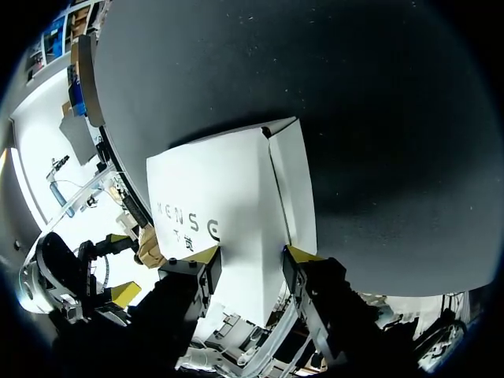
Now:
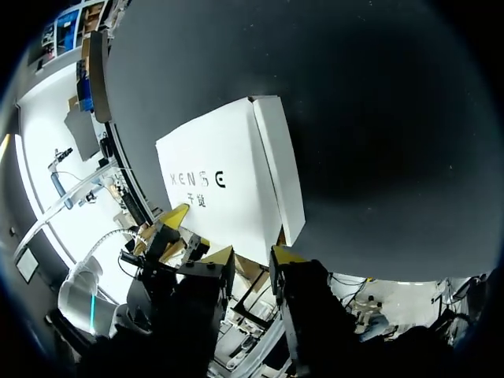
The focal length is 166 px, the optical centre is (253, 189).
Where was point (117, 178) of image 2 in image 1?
[117, 181]
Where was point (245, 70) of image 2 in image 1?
[251, 78]
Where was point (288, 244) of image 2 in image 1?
hidden
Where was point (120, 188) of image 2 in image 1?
[120, 191]
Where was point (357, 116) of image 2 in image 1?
[393, 149]
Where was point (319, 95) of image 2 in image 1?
[351, 120]
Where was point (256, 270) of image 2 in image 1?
hidden
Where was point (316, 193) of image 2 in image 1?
[336, 224]
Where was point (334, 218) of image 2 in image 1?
[351, 246]
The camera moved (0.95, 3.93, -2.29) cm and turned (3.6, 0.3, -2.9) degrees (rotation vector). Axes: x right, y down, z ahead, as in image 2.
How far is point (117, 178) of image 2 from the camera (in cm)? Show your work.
In image 1: (117, 181)
Lens distortion: too large to triangulate
Depth by eye ≈ 124.5 cm
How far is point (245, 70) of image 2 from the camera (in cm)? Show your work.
In image 1: (251, 78)
Lens distortion: too large to triangulate
Depth by eye ≈ 12.7 cm
